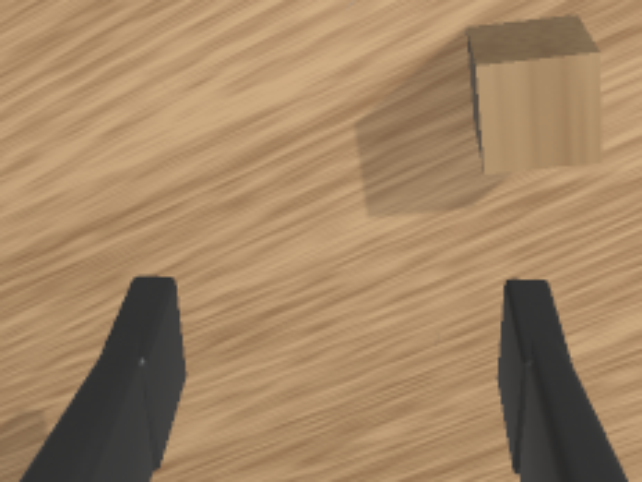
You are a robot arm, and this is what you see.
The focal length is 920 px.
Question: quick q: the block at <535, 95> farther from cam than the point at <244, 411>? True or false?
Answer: false

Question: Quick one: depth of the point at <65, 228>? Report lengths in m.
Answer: I'd say 0.282m.

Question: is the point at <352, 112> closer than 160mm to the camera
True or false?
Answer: false

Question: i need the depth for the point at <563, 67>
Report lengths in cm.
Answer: The camera is 21.4cm from the point at <563, 67>.

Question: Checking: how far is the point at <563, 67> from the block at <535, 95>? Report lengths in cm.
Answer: It comes to 0.9cm.

